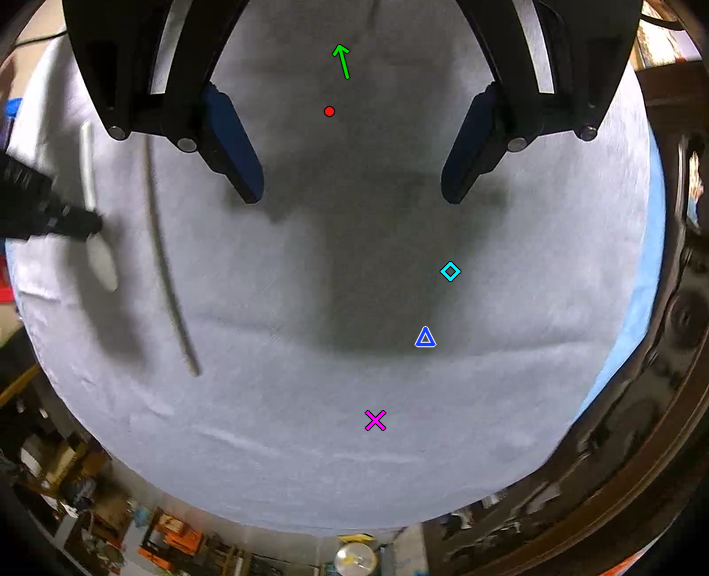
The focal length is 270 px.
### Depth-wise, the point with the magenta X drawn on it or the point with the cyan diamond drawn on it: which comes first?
point with the cyan diamond drawn on it

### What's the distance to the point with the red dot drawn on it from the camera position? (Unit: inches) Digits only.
4.3

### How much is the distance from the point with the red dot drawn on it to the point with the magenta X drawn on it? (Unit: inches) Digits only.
7.1

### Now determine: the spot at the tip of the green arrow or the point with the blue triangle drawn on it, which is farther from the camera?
point with the blue triangle drawn on it

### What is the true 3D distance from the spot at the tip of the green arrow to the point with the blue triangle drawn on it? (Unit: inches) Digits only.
6.2

